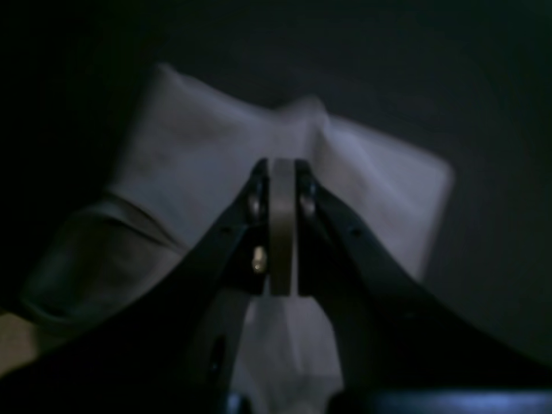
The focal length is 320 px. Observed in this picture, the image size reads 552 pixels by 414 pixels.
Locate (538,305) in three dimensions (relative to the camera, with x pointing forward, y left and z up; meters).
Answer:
(0.227, -0.197, -0.074)

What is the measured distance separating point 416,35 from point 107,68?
0.802 feet

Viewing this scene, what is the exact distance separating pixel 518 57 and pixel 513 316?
0.202 meters

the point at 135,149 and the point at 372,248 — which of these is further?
the point at 135,149

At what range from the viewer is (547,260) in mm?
229

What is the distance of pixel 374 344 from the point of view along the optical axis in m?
0.061

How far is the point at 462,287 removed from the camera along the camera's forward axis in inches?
9.03

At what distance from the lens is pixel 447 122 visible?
240 mm

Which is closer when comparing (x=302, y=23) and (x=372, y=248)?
(x=372, y=248)

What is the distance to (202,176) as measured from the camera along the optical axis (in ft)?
0.779

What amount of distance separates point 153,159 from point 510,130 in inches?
10.87

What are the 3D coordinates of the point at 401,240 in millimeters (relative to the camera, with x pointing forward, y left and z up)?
(233, -94, -25)

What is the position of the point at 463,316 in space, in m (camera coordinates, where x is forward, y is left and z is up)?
(0.228, -0.139, -0.081)

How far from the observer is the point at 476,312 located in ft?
0.746

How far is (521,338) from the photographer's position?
225 millimetres

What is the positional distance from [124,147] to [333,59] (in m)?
0.175

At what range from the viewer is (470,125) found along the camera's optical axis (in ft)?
0.784

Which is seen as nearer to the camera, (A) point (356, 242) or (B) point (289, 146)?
(A) point (356, 242)

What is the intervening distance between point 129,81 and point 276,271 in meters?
0.225

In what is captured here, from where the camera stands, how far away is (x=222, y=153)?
0.786ft

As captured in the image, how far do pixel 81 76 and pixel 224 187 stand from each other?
0.144 m
